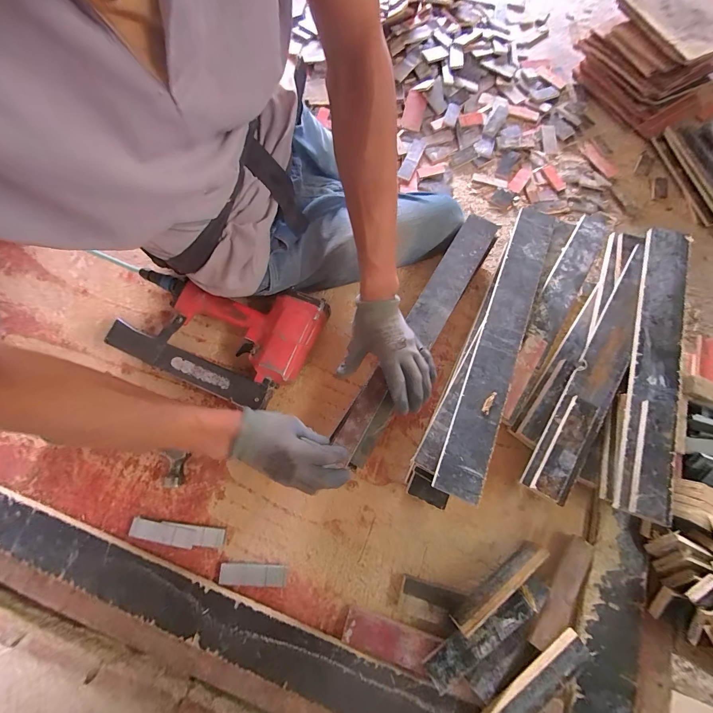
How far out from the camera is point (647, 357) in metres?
0.50

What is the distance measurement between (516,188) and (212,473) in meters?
1.82

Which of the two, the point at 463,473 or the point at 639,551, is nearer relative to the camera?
the point at 463,473

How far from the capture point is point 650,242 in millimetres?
582

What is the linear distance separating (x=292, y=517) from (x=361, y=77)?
22.92 inches

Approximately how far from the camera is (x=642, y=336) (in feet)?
1.70

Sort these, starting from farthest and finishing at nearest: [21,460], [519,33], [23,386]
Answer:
[519,33], [21,460], [23,386]

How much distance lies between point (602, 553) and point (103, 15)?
76.5cm

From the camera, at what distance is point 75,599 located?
0.47 meters

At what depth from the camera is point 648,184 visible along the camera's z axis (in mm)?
1593

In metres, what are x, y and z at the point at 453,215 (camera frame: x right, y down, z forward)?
(0.187, -0.273, 0.593)

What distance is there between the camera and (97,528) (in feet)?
1.59

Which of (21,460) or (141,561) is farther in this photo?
(21,460)

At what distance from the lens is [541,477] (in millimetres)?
462

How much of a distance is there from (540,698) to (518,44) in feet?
8.97

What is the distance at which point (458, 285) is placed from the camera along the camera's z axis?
21.96 inches

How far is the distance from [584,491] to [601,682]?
0.25 m

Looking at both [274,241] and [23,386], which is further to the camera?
[274,241]

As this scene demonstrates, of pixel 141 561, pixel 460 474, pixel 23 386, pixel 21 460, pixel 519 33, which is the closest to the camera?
pixel 23 386

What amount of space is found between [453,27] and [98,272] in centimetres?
228.1

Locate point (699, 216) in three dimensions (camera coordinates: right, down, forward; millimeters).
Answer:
(1709, -699, 1523)

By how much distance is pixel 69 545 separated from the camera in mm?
470

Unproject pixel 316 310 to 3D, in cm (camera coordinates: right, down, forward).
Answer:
(-6.6, -7.7, 50.7)
